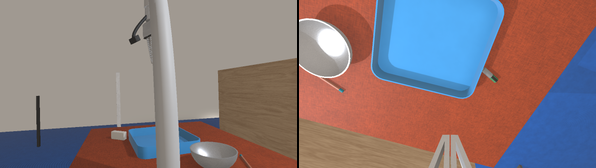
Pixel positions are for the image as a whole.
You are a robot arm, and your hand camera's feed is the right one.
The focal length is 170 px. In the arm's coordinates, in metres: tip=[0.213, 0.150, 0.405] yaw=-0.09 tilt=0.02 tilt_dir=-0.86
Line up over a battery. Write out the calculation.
Battery: at (490, 75)
Going straight down, the gripper lands at: (448, 35)
Error right in the picture ≈ 0.107 m
Error up in the picture ≈ -0.099 m
Picture right, in the arm's axes = (cos(yaw), sin(yaw)) = (cos(-0.09), sin(-0.09)) = (0.996, -0.090)
Picture up, in the arm's axes = (-sin(yaw), cos(yaw)) = (0.090, 0.996)
Move = error right × picture right + error up × picture up = 0.107 × (0.996, -0.090) + (-0.099) × (0.090, 0.996) = (0.098, -0.108) m
New position = tip + move = (0.213, 0.150) + (0.098, -0.108) = (0.311, 0.042) m
Distance to move = √(0.098² + (-0.108)²) = 0.146 m
Lined up already (within 0.02 m)? 0.146 ≥ 0.02, so no
